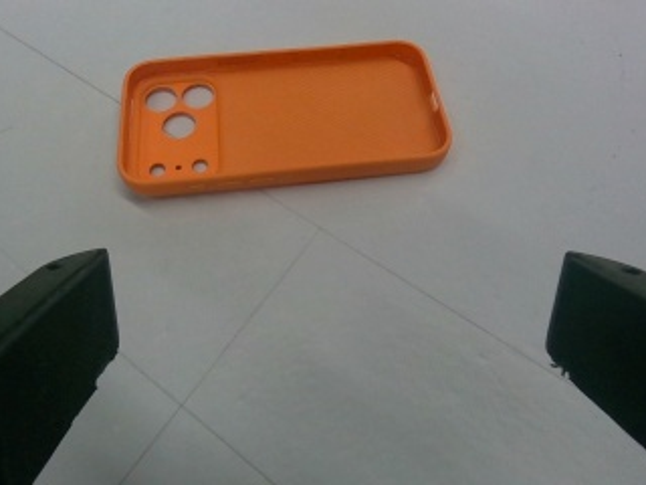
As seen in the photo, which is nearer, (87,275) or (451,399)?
(87,275)

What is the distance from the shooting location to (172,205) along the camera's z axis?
20.0 centimetres

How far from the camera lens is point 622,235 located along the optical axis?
0.201 metres

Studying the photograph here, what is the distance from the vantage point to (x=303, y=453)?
6.31 inches

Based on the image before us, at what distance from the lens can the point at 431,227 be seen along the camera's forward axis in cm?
19.9

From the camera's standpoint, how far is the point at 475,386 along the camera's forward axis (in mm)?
172

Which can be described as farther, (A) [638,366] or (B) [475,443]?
(B) [475,443]

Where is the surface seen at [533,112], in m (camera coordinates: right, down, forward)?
(0.105, -0.065, 0.227)

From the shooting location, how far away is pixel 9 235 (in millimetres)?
191

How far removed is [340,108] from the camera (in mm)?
224

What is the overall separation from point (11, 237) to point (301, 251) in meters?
0.134

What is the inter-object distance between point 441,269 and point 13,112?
0.231 metres

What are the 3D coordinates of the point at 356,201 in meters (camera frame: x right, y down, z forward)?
(0.015, -0.019, 0.203)

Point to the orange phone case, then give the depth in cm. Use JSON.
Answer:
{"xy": [283, 116], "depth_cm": 22.0}

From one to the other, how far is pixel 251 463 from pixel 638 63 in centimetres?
27.3

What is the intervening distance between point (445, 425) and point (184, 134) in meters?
0.176

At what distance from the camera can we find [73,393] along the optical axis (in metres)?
0.072

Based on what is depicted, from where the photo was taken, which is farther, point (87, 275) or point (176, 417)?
point (176, 417)
